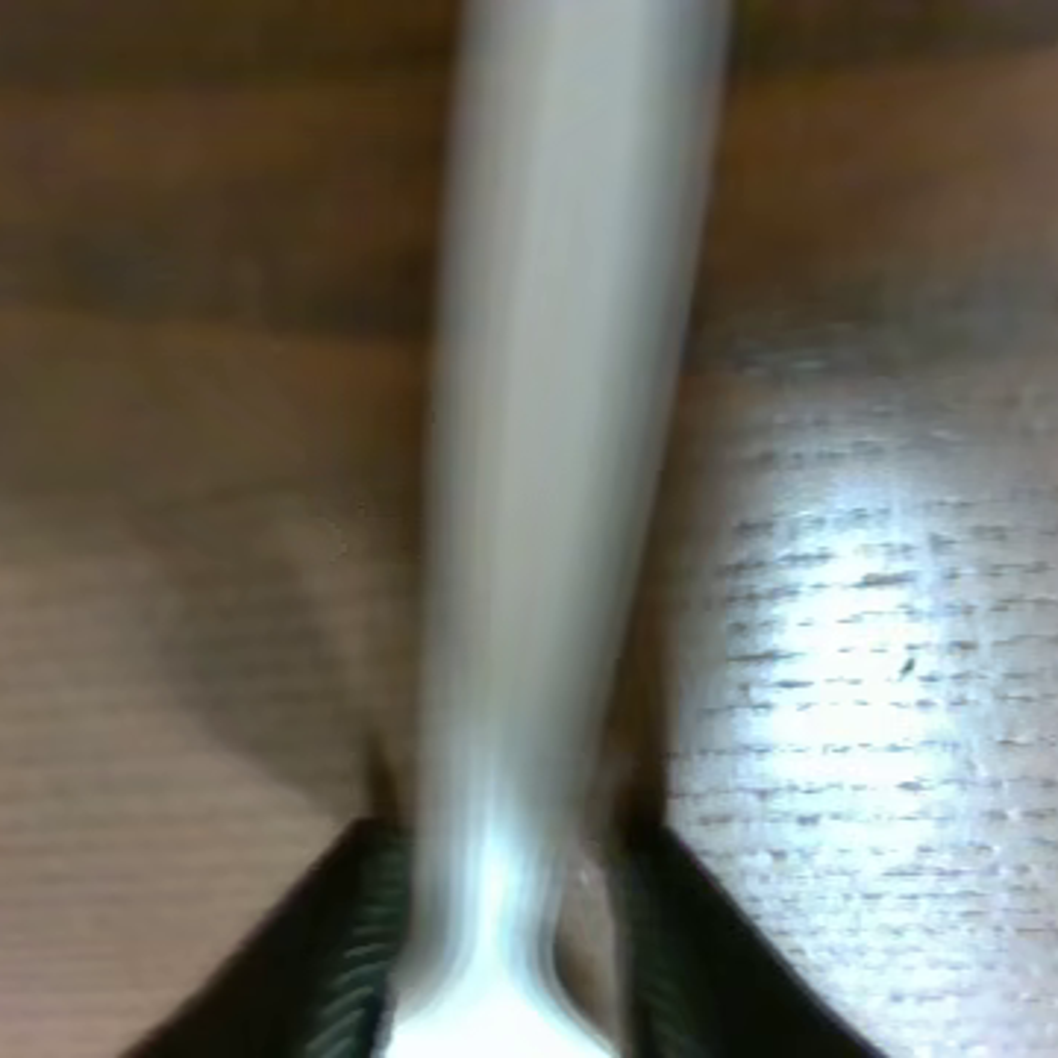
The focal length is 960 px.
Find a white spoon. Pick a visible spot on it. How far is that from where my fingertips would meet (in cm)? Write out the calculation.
Where the fingertips would meet: at (487, 868), depth ~ 9.5 cm
White spoon: at (592, 72), depth ~ 5.5 cm
Forward = object depth - fingertip depth = 5.5 - 9.5 = -4.0 cm
Right of the fingertips ~ 0.6 cm
Down from the fingertips ~ -6.0 cm
Straight-line distance = sqrt(forward**2 + right**2 + down**2) = sqrt((-4.0)**2 + 0.6**2 + (-6.0)**2) = 7.2 cm
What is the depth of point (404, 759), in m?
0.088
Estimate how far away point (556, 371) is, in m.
0.065
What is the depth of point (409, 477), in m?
0.071
